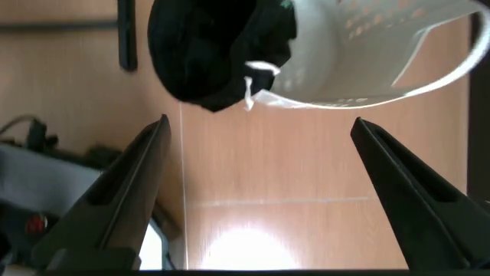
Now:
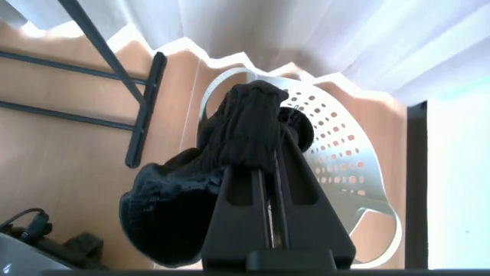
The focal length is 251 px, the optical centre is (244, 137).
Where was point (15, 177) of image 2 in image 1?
[17, 108]
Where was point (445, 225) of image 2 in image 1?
out of view
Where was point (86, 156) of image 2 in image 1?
[79, 71]
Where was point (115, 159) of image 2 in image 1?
[109, 65]
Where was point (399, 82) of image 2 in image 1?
out of view
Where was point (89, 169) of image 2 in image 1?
[86, 83]
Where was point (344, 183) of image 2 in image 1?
[390, 17]
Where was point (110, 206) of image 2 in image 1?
[121, 118]
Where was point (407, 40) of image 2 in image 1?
out of view
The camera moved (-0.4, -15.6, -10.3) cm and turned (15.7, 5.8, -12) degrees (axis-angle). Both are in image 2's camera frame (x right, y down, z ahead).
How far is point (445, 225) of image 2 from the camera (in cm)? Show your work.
Match in image 1: out of view, so can't triangulate
Depth by eye: about 73.9 cm
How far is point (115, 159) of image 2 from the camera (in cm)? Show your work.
Match in image 1: (109, 65)
Lens distortion: small
Corrected for the turn = (109, 65) rotated by (-15.7, -5.8, 12) degrees = (94, 104)
Disparity in y = 104 - 159 = -55 px
Pixels from centre = 104 - 137 = -33 px
Depth = (focal length * move down - pixels from centre * move ahead) / disparity = (251 * (-15.6) - (-33) * (-10.3)) / (-55) = (-3915.6 - 339.9) / (-55) = -4255.5 / (-55) = 77.4 cm
